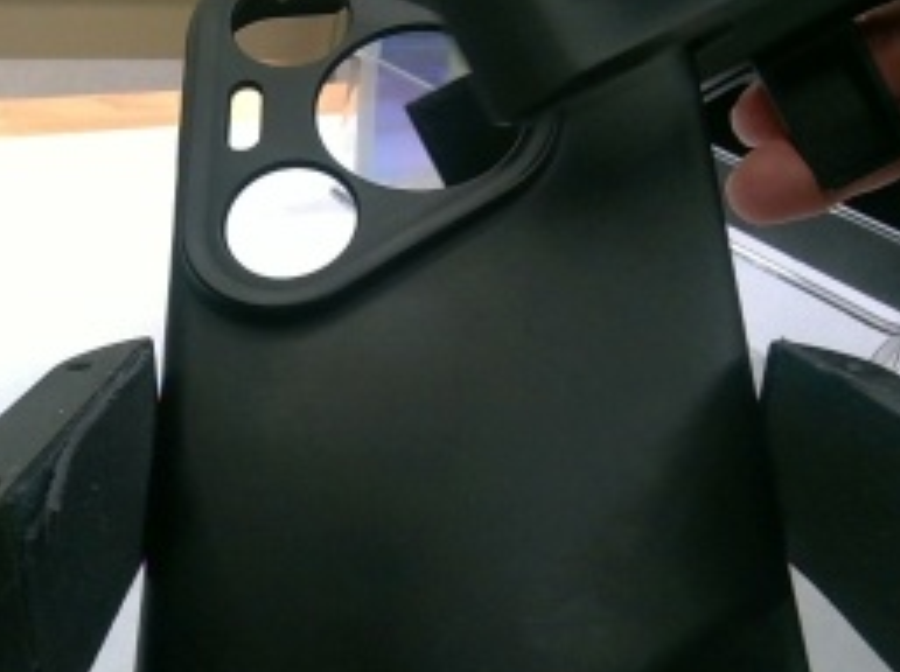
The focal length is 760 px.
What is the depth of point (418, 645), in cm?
7.7
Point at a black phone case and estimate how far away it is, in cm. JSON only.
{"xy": [467, 607], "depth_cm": 7.9}
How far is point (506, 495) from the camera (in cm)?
8.3
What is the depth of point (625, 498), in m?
0.082
